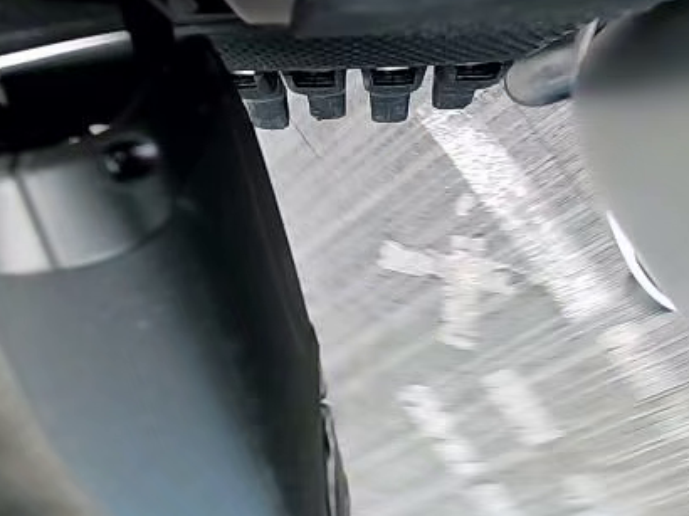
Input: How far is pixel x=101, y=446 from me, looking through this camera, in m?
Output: About 0.061 metres
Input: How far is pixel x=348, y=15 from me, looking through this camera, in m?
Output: About 0.058 metres
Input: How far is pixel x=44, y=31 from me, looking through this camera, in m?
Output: About 0.051 metres
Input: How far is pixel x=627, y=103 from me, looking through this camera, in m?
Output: About 0.119 metres
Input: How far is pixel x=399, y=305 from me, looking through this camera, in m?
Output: About 0.700 metres
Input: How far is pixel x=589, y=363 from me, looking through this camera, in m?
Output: About 0.637 metres
